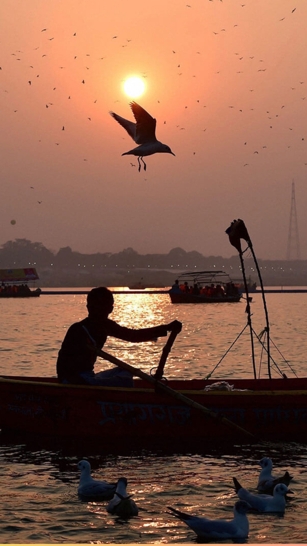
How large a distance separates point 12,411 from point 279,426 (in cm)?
441

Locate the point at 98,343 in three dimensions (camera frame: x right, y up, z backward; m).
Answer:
(-0.84, -1.07, -11.00)

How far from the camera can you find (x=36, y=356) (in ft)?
103

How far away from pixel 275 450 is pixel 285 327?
45637 millimetres

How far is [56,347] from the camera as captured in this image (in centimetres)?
3681

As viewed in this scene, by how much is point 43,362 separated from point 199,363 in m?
6.23

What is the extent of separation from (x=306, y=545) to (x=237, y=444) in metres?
5.97

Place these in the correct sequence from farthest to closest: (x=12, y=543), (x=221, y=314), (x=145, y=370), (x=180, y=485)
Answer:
1. (x=221, y=314)
2. (x=145, y=370)
3. (x=180, y=485)
4. (x=12, y=543)

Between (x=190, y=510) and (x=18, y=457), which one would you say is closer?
(x=190, y=510)

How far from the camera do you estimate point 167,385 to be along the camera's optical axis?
11.8 m

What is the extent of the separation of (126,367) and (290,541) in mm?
4196

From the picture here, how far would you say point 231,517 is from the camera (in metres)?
8.26

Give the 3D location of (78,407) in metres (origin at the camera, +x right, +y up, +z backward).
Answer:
(-1.19, -2.13, -11.52)

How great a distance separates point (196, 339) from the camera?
4159 cm

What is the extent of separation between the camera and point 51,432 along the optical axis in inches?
467

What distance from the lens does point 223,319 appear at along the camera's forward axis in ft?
221

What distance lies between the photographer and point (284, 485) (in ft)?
27.7

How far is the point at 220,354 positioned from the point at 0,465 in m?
22.3

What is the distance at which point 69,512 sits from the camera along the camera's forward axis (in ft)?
27.6

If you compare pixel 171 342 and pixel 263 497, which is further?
pixel 171 342

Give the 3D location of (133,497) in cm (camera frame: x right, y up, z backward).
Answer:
(-26, -282, -912)

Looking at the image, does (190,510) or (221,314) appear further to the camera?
(221,314)

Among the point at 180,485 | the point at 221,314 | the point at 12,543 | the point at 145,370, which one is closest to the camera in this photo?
the point at 12,543
